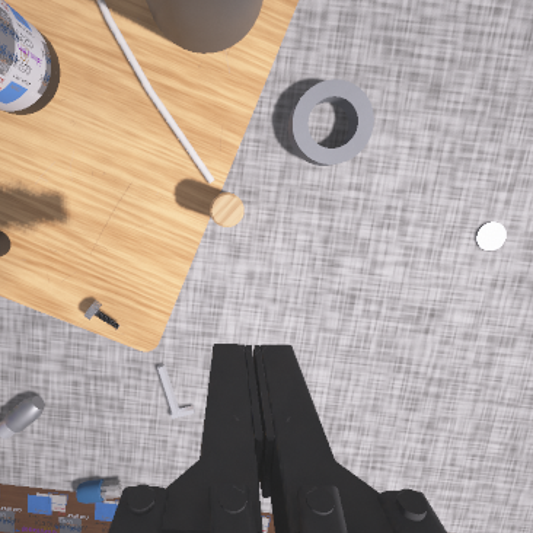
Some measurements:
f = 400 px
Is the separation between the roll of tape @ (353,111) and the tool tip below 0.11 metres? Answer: No
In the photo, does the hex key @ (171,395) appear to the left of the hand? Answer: Yes
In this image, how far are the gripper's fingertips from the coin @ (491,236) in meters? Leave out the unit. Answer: 0.257
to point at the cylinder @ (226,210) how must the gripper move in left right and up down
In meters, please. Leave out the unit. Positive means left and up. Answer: [0.005, 0.010]
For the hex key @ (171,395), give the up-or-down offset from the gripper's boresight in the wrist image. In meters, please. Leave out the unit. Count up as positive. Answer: -0.140
